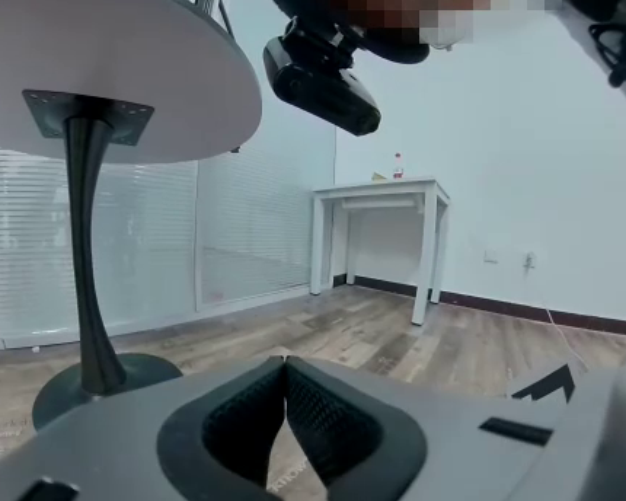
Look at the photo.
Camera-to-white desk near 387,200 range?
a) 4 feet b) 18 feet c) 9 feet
a
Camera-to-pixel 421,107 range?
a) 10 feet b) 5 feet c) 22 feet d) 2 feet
b
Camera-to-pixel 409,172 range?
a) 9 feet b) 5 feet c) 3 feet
b
